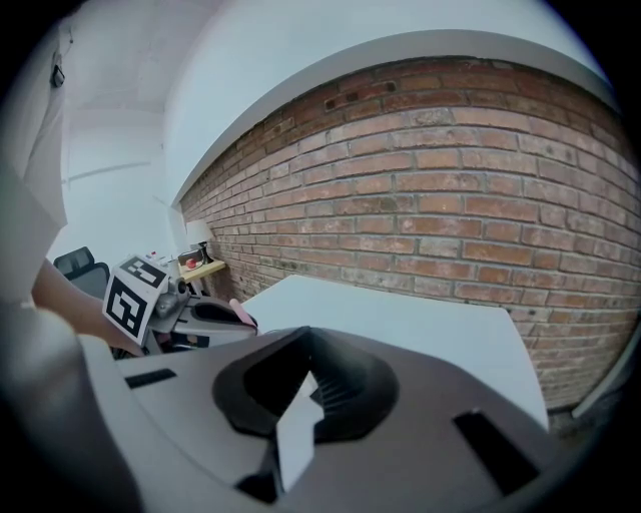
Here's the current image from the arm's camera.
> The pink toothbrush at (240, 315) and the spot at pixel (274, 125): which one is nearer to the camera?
the pink toothbrush at (240, 315)
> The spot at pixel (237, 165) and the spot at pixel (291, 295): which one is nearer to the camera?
the spot at pixel (291, 295)
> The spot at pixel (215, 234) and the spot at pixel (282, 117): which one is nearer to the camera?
the spot at pixel (282, 117)
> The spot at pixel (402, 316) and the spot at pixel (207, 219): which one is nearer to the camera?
the spot at pixel (402, 316)
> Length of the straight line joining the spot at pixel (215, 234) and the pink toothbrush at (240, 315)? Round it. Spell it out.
one hundred fourteen centimetres
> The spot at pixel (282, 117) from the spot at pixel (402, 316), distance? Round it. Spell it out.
seventy-eight centimetres
